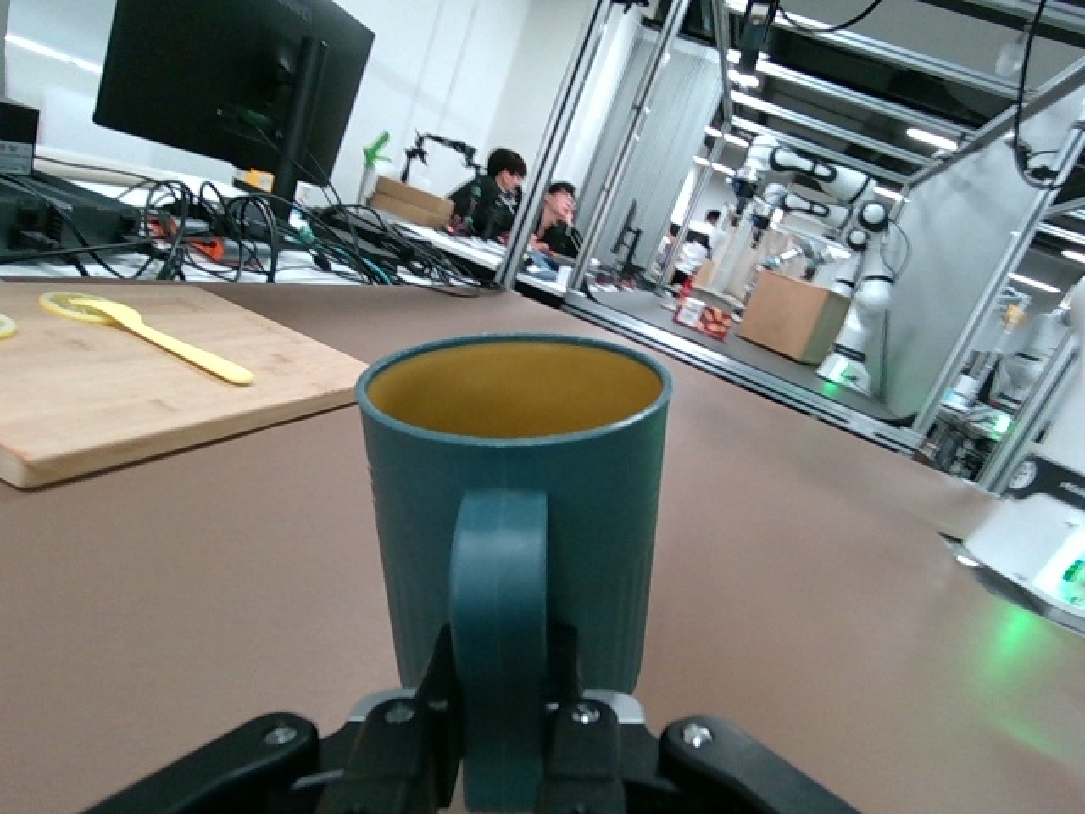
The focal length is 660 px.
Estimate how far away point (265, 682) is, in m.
0.25
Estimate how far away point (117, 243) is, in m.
0.69
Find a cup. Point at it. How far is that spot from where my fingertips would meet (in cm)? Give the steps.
Where the fingertips would meet: pixel (506, 662), depth: about 16.4 cm
Cup: pixel (514, 445), depth: about 13.1 cm
Ahead = object depth - fingertip depth = 13.1 - 16.4 = -3.3 cm
Right of the fingertips: about 0.4 cm
Down from the fingertips: about -5.6 cm
Distance = sqrt(ahead^2 + right^2 + down^2) = sqrt((-3.3)^2 + 0.4^2 + (-5.6)^2) = 6.5 cm
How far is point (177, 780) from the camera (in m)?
0.10
